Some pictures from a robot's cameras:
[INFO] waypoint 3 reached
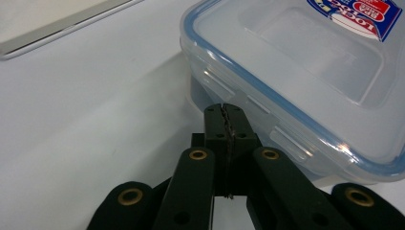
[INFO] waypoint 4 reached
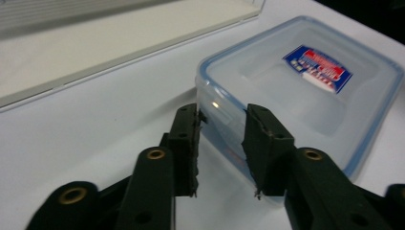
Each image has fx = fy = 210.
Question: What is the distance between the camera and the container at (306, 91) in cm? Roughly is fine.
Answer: About 16 centimetres.

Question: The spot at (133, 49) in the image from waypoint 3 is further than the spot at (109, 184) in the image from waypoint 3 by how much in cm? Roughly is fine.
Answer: About 5 centimetres.

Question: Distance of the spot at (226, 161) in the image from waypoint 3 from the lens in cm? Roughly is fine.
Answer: About 8 centimetres.

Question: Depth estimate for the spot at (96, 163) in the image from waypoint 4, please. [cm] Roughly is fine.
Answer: About 17 centimetres.

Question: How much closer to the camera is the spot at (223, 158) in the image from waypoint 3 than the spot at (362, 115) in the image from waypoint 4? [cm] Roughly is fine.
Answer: 7 centimetres.

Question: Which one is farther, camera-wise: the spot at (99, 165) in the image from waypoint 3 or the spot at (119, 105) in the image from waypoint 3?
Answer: The spot at (119, 105) in the image from waypoint 3.

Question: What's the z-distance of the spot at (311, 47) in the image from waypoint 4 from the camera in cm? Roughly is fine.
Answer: About 20 centimetres.

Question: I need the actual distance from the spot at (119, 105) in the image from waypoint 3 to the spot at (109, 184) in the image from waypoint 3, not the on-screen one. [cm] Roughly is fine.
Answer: About 6 centimetres.

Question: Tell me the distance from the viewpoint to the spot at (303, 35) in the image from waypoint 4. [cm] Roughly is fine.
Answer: About 21 centimetres.

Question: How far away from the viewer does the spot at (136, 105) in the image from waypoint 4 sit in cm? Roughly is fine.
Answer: About 21 centimetres.

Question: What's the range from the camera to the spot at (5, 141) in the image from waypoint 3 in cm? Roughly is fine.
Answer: About 14 centimetres.

